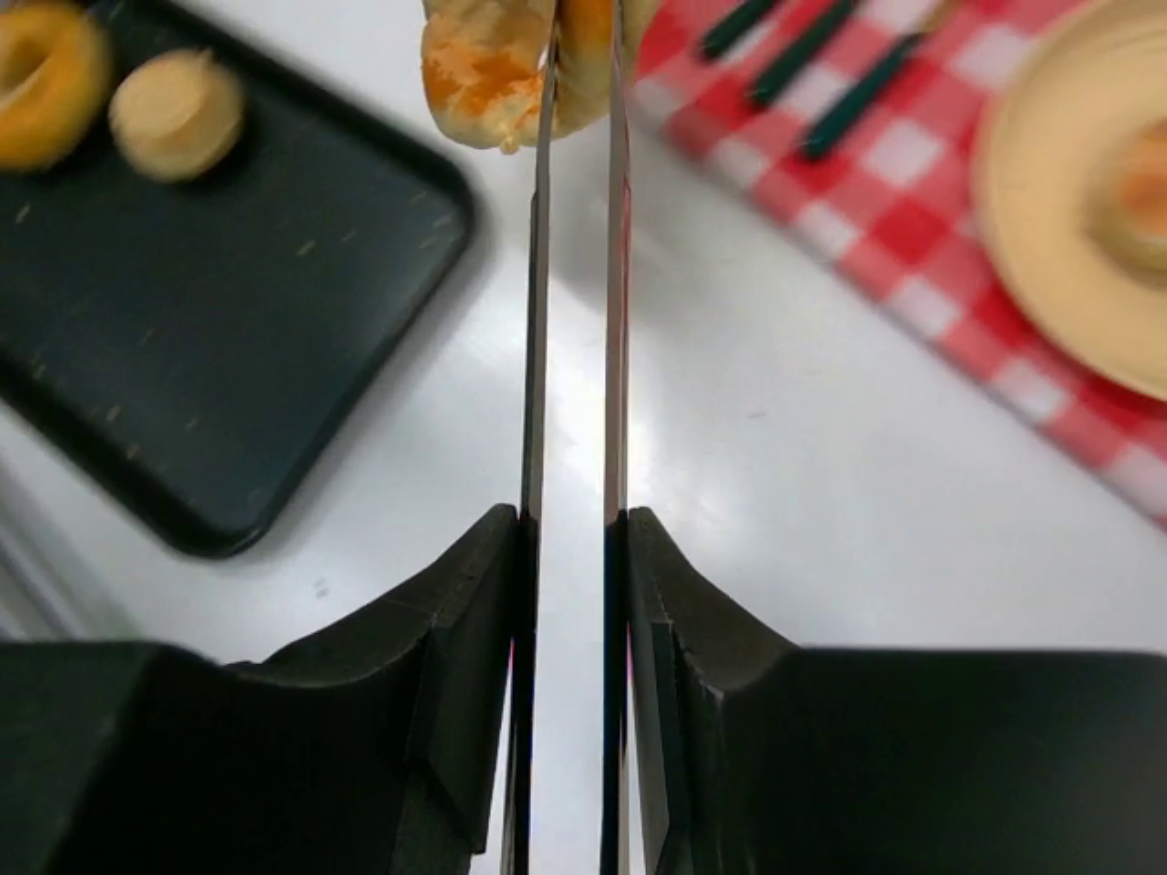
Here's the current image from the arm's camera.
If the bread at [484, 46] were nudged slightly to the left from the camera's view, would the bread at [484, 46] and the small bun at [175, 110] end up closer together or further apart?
closer together
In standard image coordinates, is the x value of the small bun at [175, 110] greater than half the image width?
no
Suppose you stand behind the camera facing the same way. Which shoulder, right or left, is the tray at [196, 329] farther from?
right
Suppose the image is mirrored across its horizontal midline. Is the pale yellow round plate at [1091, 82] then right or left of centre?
right
